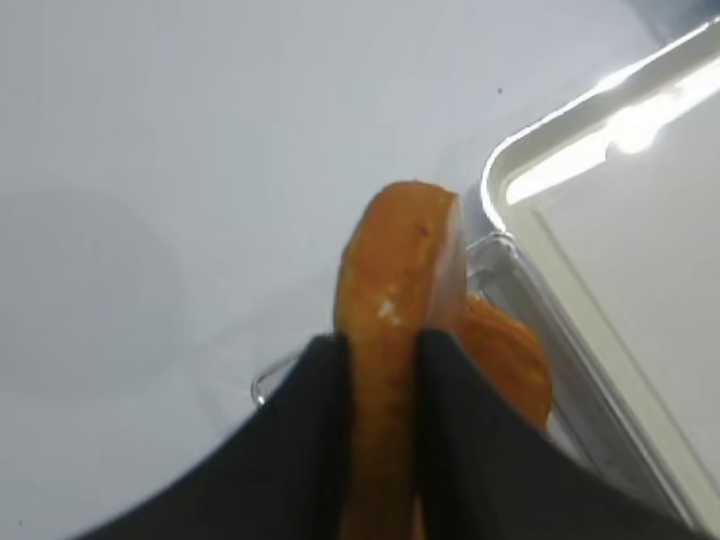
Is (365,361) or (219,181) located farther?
(219,181)

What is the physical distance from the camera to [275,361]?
35.1 centimetres

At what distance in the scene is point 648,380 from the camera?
0.34 m

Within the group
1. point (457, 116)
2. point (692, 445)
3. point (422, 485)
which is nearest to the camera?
point (422, 485)

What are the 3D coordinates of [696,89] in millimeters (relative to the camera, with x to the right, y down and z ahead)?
(177, -95, 361)

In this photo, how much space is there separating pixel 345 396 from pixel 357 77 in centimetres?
29.8

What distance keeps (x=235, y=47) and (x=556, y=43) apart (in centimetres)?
17.7

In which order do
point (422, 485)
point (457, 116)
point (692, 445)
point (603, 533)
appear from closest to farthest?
point (603, 533) < point (422, 485) < point (692, 445) < point (457, 116)

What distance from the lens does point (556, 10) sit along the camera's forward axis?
378 mm

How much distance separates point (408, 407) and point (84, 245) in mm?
301

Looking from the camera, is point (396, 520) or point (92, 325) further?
point (92, 325)

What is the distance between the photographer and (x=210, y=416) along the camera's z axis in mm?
348

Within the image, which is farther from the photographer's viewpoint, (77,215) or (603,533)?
(77,215)

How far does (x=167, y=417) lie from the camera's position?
349mm

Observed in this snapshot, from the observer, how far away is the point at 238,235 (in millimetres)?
365

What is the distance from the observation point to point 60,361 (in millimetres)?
358

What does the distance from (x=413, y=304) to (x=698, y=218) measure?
285 mm

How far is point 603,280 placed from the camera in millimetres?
346

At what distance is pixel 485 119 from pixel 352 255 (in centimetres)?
26.3

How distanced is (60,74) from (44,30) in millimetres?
29

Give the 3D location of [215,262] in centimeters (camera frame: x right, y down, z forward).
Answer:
(-7.5, -0.4, 36.3)

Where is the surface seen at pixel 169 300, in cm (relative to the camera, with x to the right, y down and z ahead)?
(-9.8, 1.6, 36.1)

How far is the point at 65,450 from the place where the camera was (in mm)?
350
